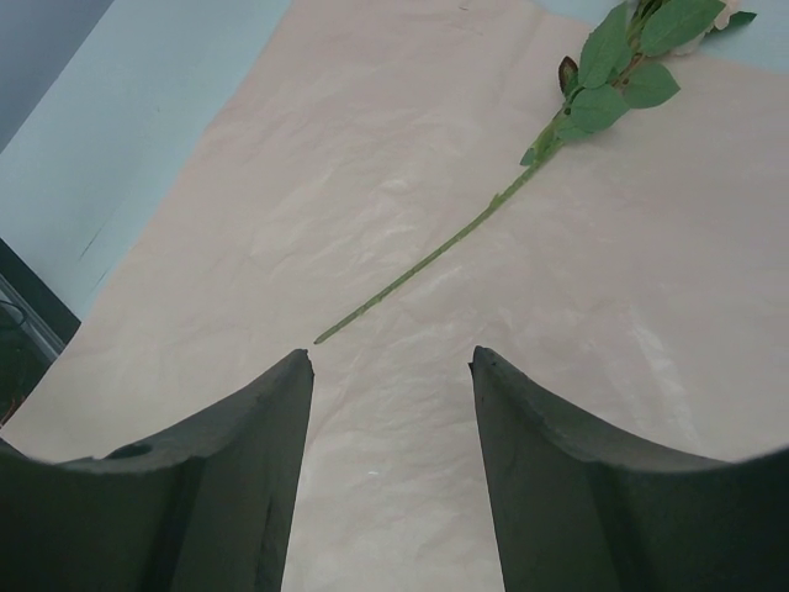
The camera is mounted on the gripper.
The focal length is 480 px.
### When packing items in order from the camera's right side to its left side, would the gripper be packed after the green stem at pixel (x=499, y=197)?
Yes

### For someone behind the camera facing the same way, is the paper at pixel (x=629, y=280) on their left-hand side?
No

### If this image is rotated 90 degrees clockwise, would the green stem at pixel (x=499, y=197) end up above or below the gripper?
Below

